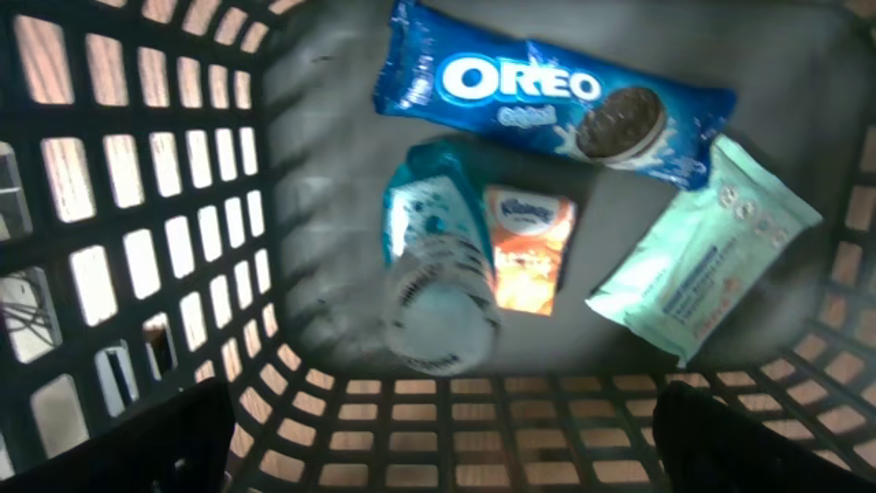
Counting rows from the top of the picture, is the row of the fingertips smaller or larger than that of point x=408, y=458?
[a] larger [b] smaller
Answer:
b
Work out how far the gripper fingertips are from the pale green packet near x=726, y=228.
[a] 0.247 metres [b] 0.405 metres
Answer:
a
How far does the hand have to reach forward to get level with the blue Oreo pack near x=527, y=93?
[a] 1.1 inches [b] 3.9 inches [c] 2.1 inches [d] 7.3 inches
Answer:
d
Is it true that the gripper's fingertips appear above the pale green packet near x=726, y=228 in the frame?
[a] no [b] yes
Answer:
a
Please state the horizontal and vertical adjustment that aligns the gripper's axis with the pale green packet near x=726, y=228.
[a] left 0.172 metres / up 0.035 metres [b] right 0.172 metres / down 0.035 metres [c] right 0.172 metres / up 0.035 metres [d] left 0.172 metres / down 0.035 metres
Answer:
b
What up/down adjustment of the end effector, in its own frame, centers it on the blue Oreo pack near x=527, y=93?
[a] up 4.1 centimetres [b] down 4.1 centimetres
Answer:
a
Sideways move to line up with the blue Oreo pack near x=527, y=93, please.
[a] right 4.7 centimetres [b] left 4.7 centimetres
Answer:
a
